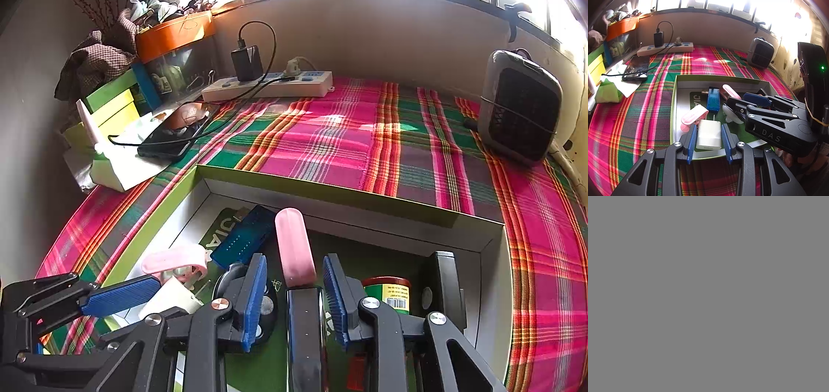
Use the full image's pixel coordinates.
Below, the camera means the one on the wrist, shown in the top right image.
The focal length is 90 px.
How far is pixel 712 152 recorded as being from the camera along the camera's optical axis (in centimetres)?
12.1

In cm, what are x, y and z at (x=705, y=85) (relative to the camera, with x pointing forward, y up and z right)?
(19.4, 3.7, -0.5)

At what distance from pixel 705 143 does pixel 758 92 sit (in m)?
0.175

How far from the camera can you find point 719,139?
11.3cm

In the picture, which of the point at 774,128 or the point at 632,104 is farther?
the point at 632,104

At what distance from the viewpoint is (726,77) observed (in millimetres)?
191

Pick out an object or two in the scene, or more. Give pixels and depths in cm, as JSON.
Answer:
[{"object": "plaid-covered desk", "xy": [633, 128], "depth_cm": 11.8}, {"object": "white charger plug", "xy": [709, 135], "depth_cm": 11.5}]

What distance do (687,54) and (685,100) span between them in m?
0.228

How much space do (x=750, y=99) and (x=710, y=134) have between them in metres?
0.097

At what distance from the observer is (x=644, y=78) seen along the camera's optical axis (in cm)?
18.7

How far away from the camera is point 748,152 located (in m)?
0.063

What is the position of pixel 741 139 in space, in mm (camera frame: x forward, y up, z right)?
(141, -62, 57)

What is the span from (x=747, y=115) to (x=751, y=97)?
8.4 centimetres

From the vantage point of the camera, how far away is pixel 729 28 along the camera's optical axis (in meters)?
0.385

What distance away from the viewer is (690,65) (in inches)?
10.01

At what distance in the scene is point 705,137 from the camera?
0.112 metres

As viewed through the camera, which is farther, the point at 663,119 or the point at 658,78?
the point at 658,78
